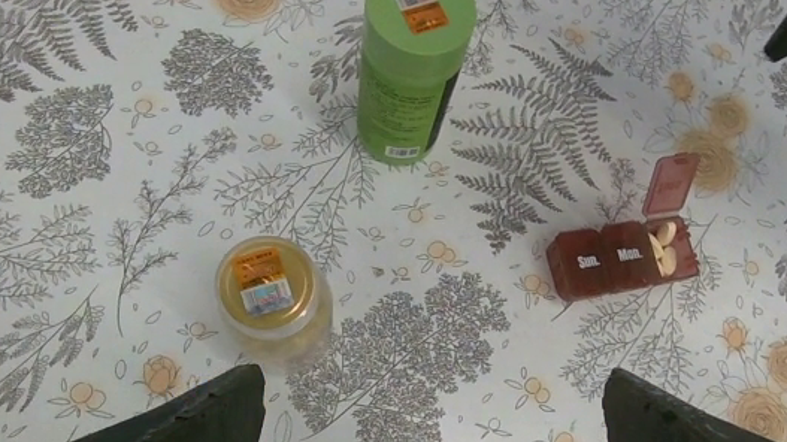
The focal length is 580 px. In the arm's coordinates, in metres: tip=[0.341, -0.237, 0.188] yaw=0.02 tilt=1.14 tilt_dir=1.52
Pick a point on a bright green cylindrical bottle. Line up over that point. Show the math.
Bright green cylindrical bottle: at (420, 6)
Spot straight below the gripper: (382, 427)
Error right in the picture: about 0.001 m
Error up in the picture: about 0.173 m
Picture right, in the arm's axes = (cos(yaw), sin(yaw)) = (cos(0.02), sin(0.02)) = (1.000, 0.020)
Picture up, in the arm's axes = (-sin(yaw), cos(yaw)) = (-0.020, 1.000)
Move = error right * picture right + error up * picture up = 0.001 * (1.000, 0.020) + 0.173 * (-0.020, 1.000) = (-0.002, 0.173) m
Target = tip + move = (0.341, -0.237) + (-0.002, 0.173) = (0.339, -0.064) m
Distance to move = sqrt((-0.002)^2 + 0.173^2) = 0.173 m
Lined up to begin with (within 0.02 m)? 0.173 >= 0.02, so no
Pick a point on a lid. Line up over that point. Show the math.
Lid: at (675, 170)
Spot straight below the gripper: (382, 427)
Error right in the picture: about 0.156 m
Error up in the picture: about 0.142 m
Picture right, in the arm's axes = (cos(yaw), sin(yaw)) = (cos(0.02), sin(0.02)) = (1.000, 0.020)
Picture up, in the arm's axes = (-sin(yaw), cos(yaw)) = (-0.020, 1.000)
Move = error right * picture right + error up * picture up = 0.156 * (1.000, 0.020) + 0.142 * (-0.020, 1.000) = (0.153, 0.145) m
Target = tip + move = (0.341, -0.237) + (0.153, 0.145) = (0.494, -0.092) m
Distance to move = sqrt(0.153^2 + 0.145^2) = 0.211 m
Lined up to begin with (within 0.02 m)? 0.211 >= 0.02, so no
